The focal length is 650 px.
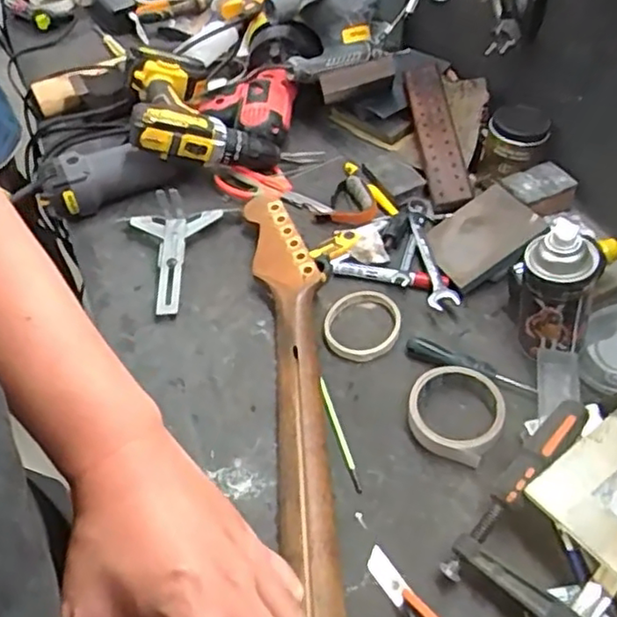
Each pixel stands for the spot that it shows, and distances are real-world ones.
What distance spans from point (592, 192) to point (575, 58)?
152 mm

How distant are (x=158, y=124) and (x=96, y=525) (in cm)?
59.0

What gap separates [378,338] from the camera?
27.81 inches

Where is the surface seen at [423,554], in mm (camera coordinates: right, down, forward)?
(98, 210, 558)

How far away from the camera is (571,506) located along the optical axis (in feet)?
1.685

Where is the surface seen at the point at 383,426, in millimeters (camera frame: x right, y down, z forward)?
(74, 116, 641)

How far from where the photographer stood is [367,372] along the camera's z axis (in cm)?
68.3

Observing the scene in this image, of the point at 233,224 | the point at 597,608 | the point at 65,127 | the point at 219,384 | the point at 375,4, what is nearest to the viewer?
the point at 597,608

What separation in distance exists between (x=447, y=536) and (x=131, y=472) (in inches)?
12.57

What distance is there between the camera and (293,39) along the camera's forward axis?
37.44 inches

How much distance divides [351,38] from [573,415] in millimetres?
619

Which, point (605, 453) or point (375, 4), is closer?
point (605, 453)

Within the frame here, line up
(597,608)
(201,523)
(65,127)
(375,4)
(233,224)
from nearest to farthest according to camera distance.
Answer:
(201,523)
(597,608)
(233,224)
(375,4)
(65,127)

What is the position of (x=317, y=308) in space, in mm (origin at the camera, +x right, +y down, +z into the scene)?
(11, 1, 743)

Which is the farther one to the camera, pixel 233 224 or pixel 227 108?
pixel 227 108

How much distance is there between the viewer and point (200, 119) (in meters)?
0.836

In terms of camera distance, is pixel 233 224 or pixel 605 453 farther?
pixel 233 224

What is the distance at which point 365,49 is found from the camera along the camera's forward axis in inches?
36.61

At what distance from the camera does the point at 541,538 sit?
549 mm

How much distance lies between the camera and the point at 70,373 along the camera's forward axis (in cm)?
36.1

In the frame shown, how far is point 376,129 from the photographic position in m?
0.936

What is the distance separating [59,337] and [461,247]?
1.636ft

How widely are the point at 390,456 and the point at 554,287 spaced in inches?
8.51
